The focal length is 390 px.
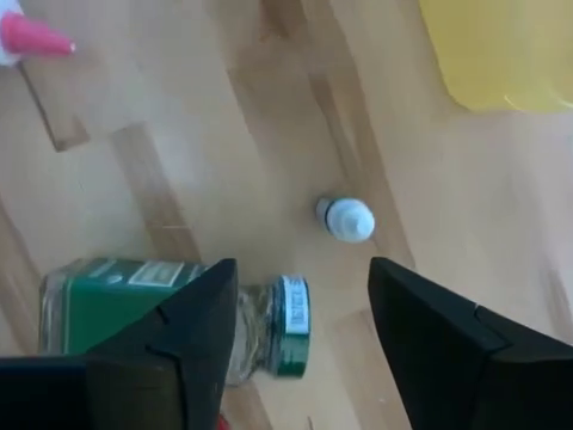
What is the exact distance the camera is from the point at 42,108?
17.1 cm

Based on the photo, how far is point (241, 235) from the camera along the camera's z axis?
19.0 cm

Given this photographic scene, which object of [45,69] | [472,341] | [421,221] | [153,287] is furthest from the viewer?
[421,221]

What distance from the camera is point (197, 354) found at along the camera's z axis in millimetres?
67

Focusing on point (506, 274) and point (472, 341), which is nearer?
point (472, 341)

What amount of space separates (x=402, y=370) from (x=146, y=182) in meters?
0.141

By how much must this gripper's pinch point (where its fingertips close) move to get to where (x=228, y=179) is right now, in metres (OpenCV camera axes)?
(-0.035, -0.035, 0.076)

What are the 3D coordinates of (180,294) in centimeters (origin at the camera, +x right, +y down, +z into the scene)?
(-2.2, 1.7, 8.1)

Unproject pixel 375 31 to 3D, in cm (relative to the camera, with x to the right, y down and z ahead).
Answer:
(4.2, -8.7, 18.5)

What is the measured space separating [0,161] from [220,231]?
10.6cm

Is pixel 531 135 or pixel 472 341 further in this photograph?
pixel 531 135

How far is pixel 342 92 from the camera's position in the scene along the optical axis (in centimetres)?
18.7

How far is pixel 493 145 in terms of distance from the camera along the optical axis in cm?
19.9

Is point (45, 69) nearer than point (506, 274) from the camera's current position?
Yes

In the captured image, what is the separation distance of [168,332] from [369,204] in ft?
0.484

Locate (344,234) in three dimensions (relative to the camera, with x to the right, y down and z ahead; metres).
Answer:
(0.023, 0.008, 0.157)

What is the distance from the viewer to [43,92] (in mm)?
171

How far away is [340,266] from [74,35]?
0.165m

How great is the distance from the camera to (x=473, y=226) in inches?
8.05

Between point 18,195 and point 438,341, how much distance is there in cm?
18.7

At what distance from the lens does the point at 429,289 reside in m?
0.084

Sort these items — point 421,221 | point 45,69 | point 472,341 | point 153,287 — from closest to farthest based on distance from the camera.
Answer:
point 472,341
point 153,287
point 45,69
point 421,221

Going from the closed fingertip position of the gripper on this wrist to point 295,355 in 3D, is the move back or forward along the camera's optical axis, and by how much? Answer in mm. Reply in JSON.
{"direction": "forward", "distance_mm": 26}

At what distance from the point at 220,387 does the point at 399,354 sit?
0.041m

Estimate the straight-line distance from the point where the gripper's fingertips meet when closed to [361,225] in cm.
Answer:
4.8

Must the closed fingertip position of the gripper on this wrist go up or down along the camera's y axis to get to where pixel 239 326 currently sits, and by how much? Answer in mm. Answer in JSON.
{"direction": "down", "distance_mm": 24}

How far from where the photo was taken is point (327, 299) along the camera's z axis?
0.201 meters
